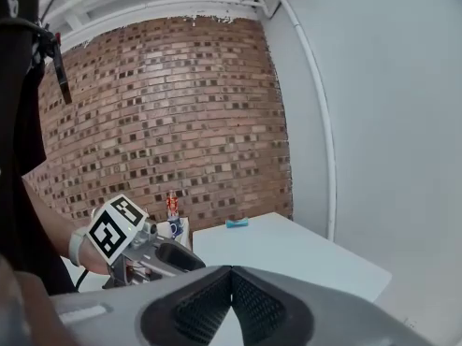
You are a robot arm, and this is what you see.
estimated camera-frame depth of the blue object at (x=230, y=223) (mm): 860
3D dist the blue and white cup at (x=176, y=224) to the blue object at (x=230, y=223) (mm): 328
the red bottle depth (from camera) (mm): 800
